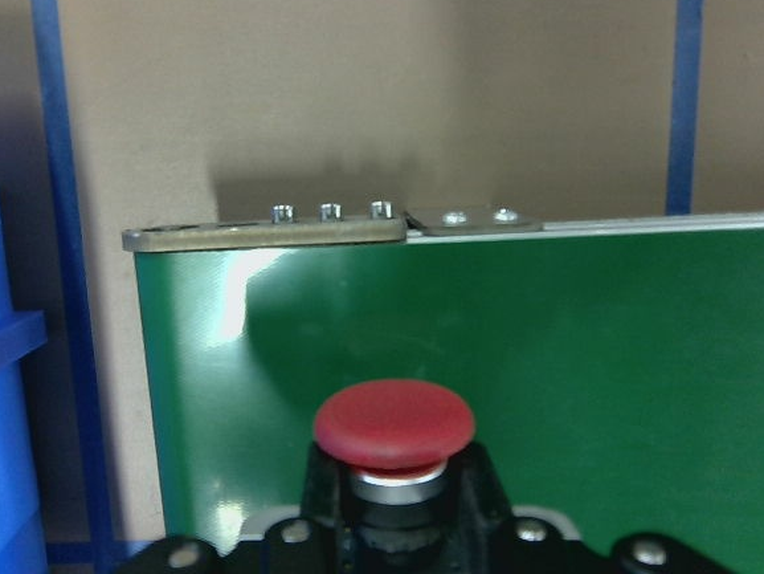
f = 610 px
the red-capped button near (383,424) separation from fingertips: 0.032m
